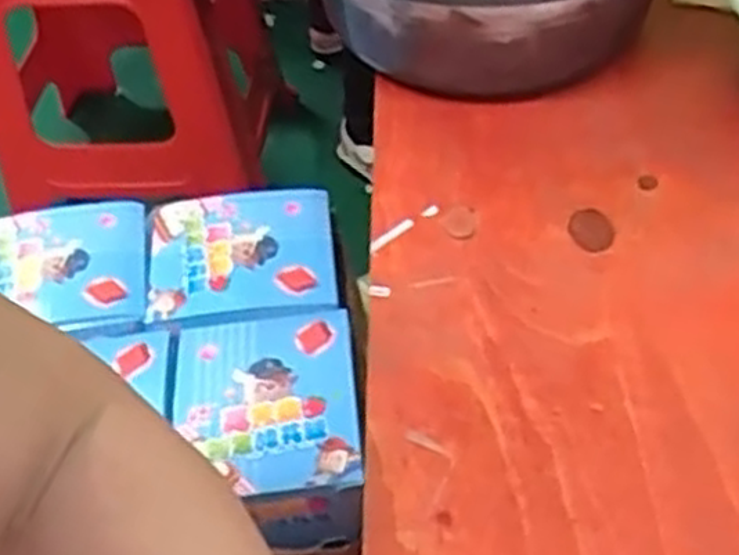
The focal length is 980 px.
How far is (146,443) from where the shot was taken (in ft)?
1.05

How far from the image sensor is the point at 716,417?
428 millimetres

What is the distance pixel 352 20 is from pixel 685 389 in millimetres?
287

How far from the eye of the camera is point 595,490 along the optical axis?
411mm

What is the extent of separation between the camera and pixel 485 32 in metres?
0.53

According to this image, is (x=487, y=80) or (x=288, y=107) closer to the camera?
(x=487, y=80)

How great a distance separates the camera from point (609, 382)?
44.4cm

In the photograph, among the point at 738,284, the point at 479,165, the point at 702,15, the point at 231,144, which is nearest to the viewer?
the point at 738,284

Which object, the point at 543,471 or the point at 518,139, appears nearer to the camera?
the point at 543,471

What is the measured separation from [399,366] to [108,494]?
19.6 centimetres

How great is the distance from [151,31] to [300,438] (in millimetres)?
662

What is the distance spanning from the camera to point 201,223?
91.2cm

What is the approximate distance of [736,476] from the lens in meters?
0.41

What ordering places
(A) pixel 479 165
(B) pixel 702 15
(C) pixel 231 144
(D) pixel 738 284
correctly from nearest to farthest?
(D) pixel 738 284 < (A) pixel 479 165 < (B) pixel 702 15 < (C) pixel 231 144

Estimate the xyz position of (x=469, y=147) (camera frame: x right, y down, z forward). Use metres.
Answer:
(0.058, -0.076, 0.563)

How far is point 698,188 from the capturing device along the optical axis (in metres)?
0.53

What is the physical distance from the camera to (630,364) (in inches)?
17.67

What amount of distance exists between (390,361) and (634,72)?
26.4 centimetres

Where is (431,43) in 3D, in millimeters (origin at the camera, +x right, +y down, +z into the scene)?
(35, -134, 553)

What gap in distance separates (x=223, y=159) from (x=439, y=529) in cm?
100.6

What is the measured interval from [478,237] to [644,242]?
3.38 inches

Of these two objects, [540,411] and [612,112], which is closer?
[540,411]

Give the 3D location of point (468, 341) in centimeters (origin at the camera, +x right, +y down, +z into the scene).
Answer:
(4.8, 3.0, 46.9)
